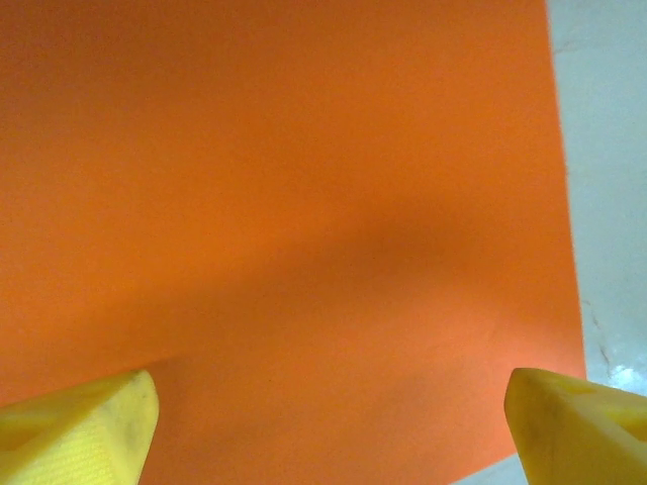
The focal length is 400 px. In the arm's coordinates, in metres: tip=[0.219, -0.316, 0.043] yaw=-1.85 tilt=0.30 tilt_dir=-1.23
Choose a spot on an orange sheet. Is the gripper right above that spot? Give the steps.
Orange sheet: pixel (281, 204)
Spot straight below the gripper: (309, 338)
Error right in the picture ~ -0.007 m
Error up in the picture ~ 0.041 m
Picture right, in the arm's axes = (cos(yaw), sin(yaw)) = (cos(-1.85), sin(-1.85)) = (-0.276, -0.961)
Picture up, in the arm's axes = (-sin(yaw), cos(yaw)) = (0.961, -0.276)
Move = error right * picture right + error up * picture up = -0.007 * (-0.276, -0.961) + 0.041 * (0.961, -0.276) = (0.041, -0.005) m
Target = tip + move = (0.219, -0.316) + (0.041, -0.005) = (0.260, -0.321) m
Length of the move = sqrt(0.041**2 + (-0.005)**2) = 0.041 m
Lined up (within 0.02 m)? 0.041 >= 0.02, so no
